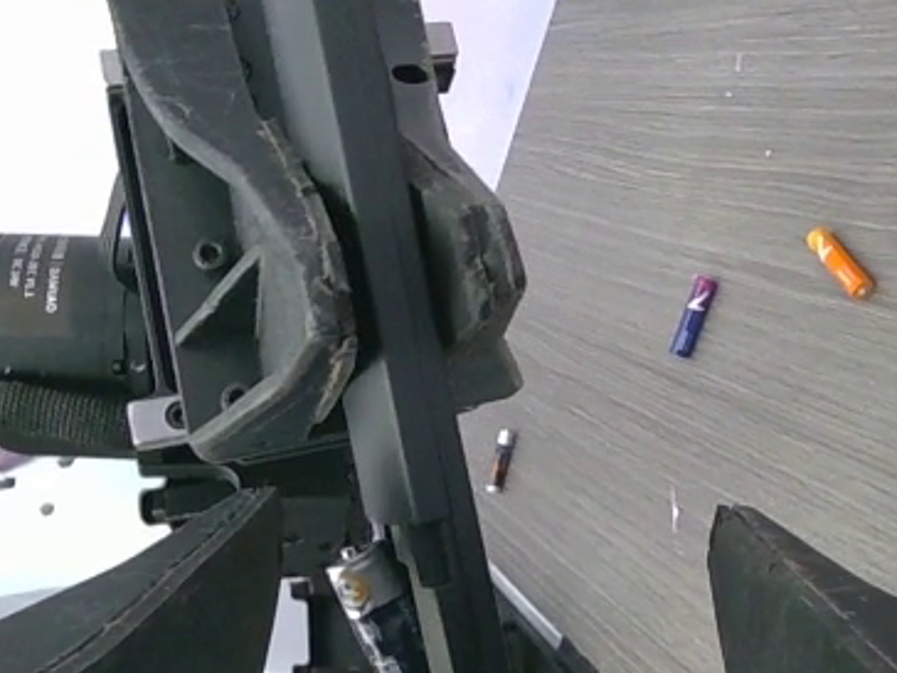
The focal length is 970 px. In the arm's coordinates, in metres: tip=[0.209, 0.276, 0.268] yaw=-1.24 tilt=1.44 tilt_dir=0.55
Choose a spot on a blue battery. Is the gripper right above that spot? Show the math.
Blue battery: pixel (701, 294)
Where the gripper would land: (493, 514)
Offset right in the picture ≈ -0.191 m (as if seen from straight overhead; perspective puts the point's pixel right of the landing spot)
Offset up in the picture ≈ 0.216 m
Picture right, in the arm's axes = (cos(yaw), sin(yaw)) = (cos(-1.24), sin(-1.24)) = (0.325, -0.946)
Picture up, in the arm's axes = (-sin(yaw), cos(yaw)) = (0.946, 0.325)
Move = offset right * picture right + offset up * picture up = -0.191 * (0.325, -0.946) + 0.216 * (0.946, 0.325) = (0.142, 0.251) m
Target = tip + move = (0.209, 0.276) + (0.142, 0.251) = (0.351, 0.527) m
Distance to move = sqrt(0.142^2 + 0.251^2) = 0.288 m
Lined up (within 0.02 m)? 0.288 >= 0.02, so no
